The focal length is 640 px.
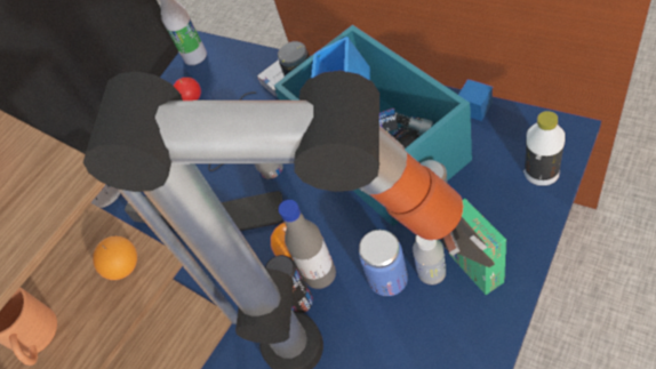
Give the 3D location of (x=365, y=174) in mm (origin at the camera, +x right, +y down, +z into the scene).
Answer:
(34, -10, 598)

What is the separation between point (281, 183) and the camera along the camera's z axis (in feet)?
4.236

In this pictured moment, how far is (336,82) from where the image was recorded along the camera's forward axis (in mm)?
597

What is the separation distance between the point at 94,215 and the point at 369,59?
60.4 cm

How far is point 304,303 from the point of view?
1.106 metres

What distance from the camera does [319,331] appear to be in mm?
1079

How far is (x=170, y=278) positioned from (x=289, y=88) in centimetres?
46.1

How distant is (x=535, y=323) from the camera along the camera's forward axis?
6.266 ft

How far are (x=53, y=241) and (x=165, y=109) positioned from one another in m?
0.252

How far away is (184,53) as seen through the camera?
59.03 inches

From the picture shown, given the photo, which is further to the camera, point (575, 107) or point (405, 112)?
point (575, 107)

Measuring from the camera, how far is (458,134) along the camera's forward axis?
113.9 centimetres

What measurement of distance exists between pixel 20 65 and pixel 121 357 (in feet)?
2.087

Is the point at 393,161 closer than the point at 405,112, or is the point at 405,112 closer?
the point at 393,161

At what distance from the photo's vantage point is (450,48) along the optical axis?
5.709 feet

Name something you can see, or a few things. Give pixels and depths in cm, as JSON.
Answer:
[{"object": "bottle", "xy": [544, 150], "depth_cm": 109.2}, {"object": "jar", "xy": [383, 263], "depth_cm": 102.2}]

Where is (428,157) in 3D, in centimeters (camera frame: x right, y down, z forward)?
(16.9, -4.7, 111.6)
